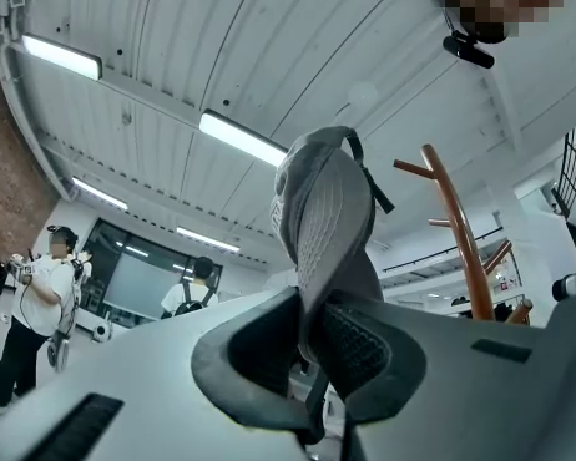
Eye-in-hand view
viewer distance to the spot at column 282, row 150 - 1.39 m
viewer distance to the spot at column 152, row 157 - 2.09 m
viewer distance to the spot at column 398, row 50 - 0.83 m
viewer distance to the spot at column 446, row 127 - 1.26 m
viewer distance to the spot at column 178, row 57 - 1.02 m
